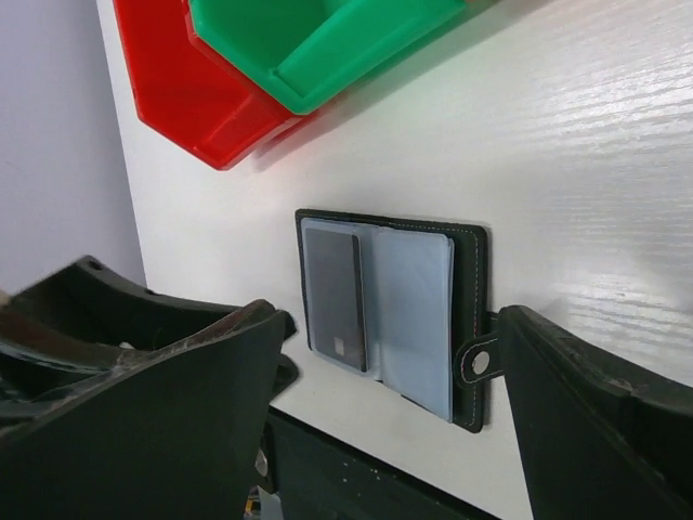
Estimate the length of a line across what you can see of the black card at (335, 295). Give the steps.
Physical span ≈ 8.4 cm
Edges: (331, 231), (339, 360)
Span in pixels = √((339 - 331)² + (360 - 231)²) = 129 px
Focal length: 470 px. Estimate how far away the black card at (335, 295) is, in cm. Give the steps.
Depth = focal length × physical span / span in pixels = 470 × 8.4 / 129 = 30.6 cm
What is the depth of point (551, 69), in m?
0.183
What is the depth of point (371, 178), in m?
0.271
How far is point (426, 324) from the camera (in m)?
0.242
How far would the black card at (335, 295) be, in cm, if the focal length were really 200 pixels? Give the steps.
Depth = focal length × physical span / span in pixels = 200 × 8.4 / 129 = 13.0 cm
